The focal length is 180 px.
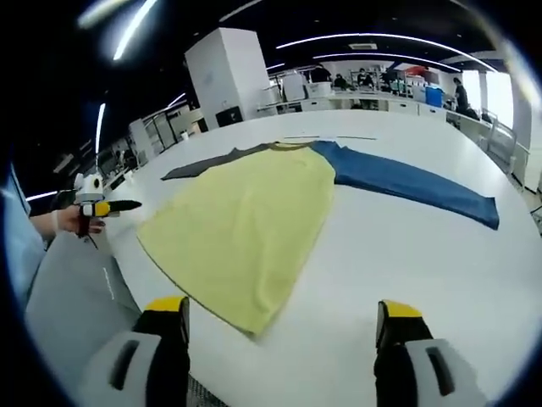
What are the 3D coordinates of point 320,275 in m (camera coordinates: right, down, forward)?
(0.038, 0.054, 0.158)

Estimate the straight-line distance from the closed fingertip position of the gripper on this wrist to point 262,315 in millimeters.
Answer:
41

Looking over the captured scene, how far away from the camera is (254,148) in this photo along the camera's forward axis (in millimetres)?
510

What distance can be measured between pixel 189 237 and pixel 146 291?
10.6 cm

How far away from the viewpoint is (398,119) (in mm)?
534

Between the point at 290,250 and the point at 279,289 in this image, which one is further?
the point at 290,250

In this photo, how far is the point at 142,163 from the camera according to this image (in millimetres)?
3718

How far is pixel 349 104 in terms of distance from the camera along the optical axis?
355.2 centimetres

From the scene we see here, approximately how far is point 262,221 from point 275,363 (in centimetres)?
16.6

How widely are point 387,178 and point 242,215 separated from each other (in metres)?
0.23

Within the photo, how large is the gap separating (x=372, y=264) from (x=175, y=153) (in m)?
1.23

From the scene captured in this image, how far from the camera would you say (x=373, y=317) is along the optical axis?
0.369 feet

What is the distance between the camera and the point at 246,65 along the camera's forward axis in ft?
7.18

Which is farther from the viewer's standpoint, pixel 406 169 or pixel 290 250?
pixel 406 169

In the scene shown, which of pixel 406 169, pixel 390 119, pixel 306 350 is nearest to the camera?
pixel 306 350

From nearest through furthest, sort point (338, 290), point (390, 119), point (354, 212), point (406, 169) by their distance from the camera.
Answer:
point (338, 290)
point (354, 212)
point (406, 169)
point (390, 119)

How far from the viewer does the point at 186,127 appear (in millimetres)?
4515

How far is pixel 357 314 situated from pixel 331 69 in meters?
6.85

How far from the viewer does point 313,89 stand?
1892 millimetres

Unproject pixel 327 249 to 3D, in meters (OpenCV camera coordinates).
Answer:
(0.049, 0.034, 0.179)

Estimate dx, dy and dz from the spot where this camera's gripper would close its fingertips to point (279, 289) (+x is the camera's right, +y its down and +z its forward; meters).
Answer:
(-0.011, 0.011, 0.026)

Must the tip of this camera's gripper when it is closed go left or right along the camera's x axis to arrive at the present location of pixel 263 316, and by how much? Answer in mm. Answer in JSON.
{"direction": "left", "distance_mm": 25}

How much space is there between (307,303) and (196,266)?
0.14 meters

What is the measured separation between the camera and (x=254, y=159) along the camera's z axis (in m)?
0.43

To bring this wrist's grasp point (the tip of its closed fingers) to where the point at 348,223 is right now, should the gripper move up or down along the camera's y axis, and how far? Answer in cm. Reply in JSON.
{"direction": "up", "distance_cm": 4.8}

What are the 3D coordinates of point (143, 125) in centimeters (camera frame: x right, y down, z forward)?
(-424.9, -286.1, 379.0)

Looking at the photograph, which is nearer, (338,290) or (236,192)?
(338,290)
